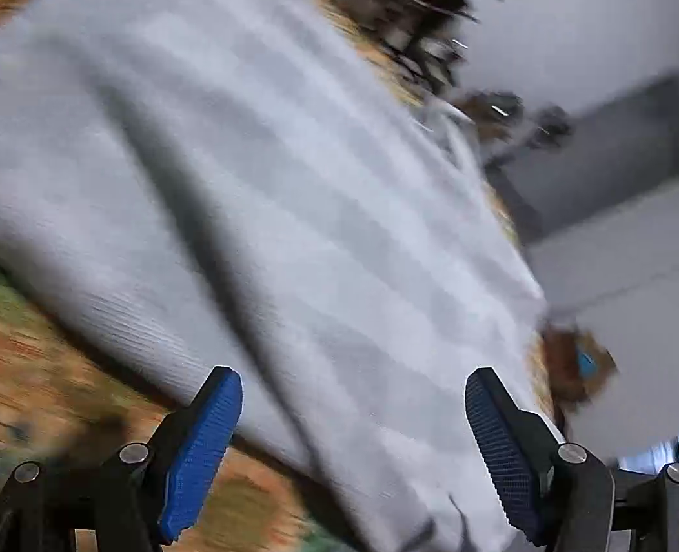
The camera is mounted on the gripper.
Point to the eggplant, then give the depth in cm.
no eggplant in view
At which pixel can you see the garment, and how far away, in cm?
(203, 150), 18.2 centimeters
